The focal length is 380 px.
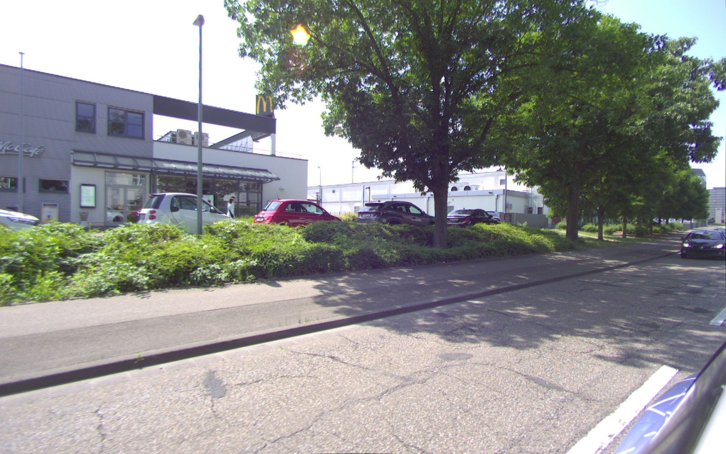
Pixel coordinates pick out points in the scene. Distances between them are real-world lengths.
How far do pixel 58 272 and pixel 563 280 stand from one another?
11.7m

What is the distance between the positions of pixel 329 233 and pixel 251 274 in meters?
3.68

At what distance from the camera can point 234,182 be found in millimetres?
26179

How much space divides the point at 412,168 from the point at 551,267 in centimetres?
565

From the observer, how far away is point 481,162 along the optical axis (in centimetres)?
1499

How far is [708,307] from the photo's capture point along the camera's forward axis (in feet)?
23.1

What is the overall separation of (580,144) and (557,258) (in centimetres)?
784

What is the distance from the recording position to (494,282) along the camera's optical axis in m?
8.95

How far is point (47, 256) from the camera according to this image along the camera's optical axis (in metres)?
6.67

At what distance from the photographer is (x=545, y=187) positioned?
87.3 ft

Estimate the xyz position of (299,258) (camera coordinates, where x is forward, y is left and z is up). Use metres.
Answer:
(8.73, 1.37, -0.79)

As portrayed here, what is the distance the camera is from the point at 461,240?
15.2m

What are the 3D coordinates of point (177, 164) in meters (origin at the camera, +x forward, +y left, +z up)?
(23.58, 11.38, 3.52)

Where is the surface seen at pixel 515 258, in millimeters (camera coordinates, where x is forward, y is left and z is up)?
(13866, -5834, -1284)

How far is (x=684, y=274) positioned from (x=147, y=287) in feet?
48.9

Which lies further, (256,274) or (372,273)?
(372,273)

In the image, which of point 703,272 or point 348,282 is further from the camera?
point 703,272

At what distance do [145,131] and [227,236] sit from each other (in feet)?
56.5

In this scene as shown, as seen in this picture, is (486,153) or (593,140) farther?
(593,140)

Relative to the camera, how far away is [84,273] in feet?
25.0

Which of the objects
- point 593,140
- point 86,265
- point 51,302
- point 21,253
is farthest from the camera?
point 593,140

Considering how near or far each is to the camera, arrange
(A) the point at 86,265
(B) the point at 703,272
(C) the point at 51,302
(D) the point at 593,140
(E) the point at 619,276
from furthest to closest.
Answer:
(D) the point at 593,140, (B) the point at 703,272, (E) the point at 619,276, (A) the point at 86,265, (C) the point at 51,302

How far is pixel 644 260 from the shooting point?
15898 mm
